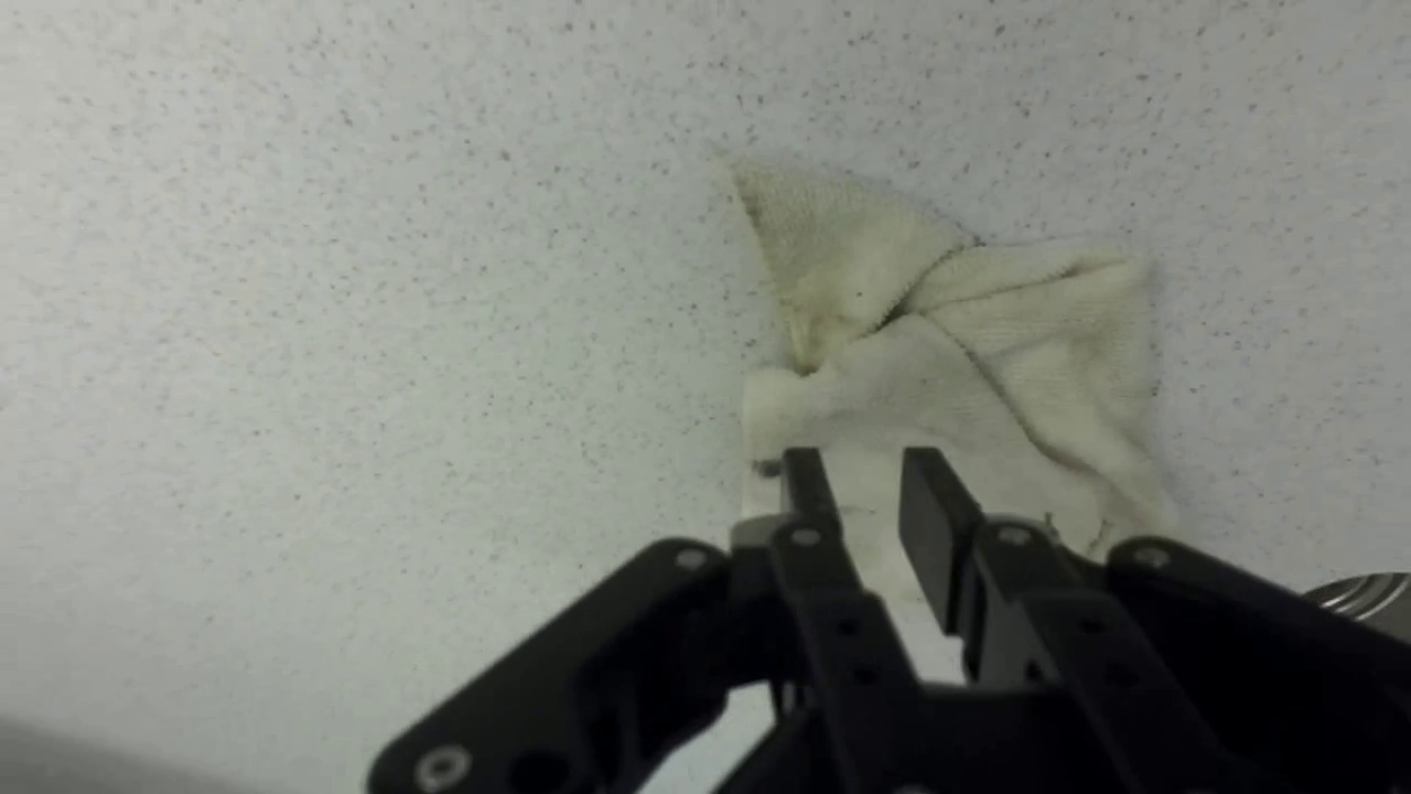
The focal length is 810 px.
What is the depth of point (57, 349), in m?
0.309
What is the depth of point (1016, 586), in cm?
11.3
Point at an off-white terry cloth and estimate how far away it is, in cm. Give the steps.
Position in the image: (1001, 376)
Edge pixels: (747, 382), (1148, 370)
Span in pixels = sqrt((1148 - 747)**2 + (382 - 370)**2) = 401 px
Actual span ~ 13.8 cm
Depth = focal length * actual span / span in pixels = 810 * 13.8 / 401 = 27.9 cm
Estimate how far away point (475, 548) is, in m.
0.353
